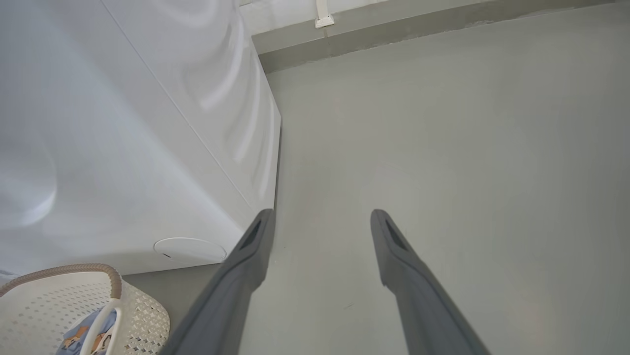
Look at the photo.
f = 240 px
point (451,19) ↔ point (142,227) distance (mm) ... 950
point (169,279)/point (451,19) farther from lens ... point (451,19)
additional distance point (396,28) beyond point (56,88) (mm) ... 583
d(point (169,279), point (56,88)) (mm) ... 382
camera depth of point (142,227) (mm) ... 309
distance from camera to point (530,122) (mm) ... 460
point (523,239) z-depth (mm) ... 336
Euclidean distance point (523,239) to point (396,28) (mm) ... 689
